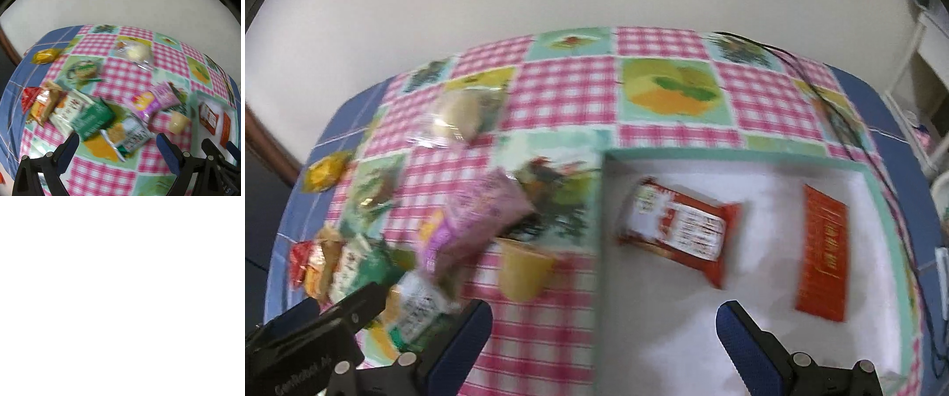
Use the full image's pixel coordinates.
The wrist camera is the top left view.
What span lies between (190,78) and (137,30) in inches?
10.39

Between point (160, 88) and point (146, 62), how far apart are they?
7.2 cm

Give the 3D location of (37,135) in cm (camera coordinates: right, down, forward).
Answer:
(-19.3, 8.2, 15.7)

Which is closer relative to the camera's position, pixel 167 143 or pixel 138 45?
pixel 167 143

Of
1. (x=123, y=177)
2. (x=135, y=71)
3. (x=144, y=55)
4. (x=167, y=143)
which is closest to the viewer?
(x=167, y=143)

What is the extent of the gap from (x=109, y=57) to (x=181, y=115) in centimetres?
22.2

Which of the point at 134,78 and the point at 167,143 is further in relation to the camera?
the point at 134,78

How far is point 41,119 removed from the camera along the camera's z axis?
0.493 feet

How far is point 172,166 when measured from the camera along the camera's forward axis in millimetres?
62

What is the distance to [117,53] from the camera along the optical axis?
26.1cm

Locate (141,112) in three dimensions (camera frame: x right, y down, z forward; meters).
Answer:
(0.035, 0.024, 0.164)

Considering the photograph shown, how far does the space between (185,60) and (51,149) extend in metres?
0.456

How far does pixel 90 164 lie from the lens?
14.5 centimetres

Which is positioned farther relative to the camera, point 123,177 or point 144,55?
point 144,55

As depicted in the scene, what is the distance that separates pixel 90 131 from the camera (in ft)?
0.489

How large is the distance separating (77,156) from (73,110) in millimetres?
89

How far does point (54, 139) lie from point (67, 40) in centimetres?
35.3

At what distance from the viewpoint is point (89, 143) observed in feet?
0.534

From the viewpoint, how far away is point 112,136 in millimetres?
149

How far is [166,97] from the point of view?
171mm

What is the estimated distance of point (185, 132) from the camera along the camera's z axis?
178 millimetres

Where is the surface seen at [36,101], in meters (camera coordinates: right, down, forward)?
(-0.185, 0.002, 0.160)

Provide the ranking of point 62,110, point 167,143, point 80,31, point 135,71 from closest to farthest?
point 167,143
point 62,110
point 135,71
point 80,31
